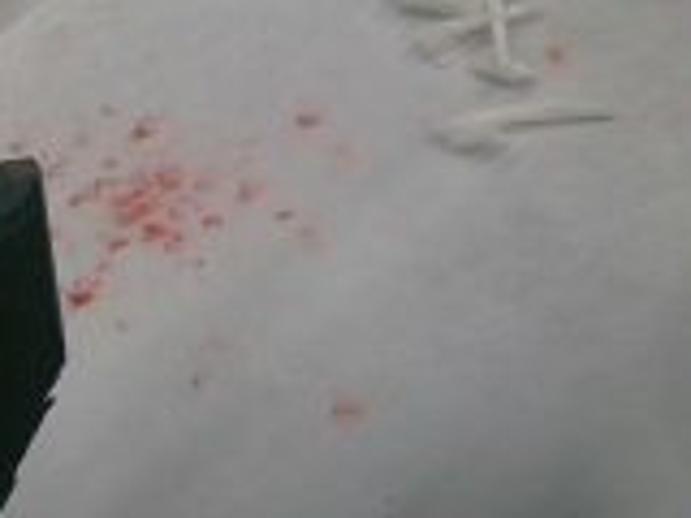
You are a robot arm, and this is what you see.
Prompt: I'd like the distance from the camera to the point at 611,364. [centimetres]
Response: 13.3 centimetres

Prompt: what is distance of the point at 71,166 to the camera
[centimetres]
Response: 17.9 centimetres

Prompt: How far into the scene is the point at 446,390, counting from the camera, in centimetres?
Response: 13.7 centimetres

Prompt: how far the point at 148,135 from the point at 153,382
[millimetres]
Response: 52 millimetres

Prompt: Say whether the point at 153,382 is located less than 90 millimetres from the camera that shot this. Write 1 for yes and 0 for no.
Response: 0

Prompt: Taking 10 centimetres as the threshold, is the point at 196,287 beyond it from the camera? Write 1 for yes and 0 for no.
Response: 1

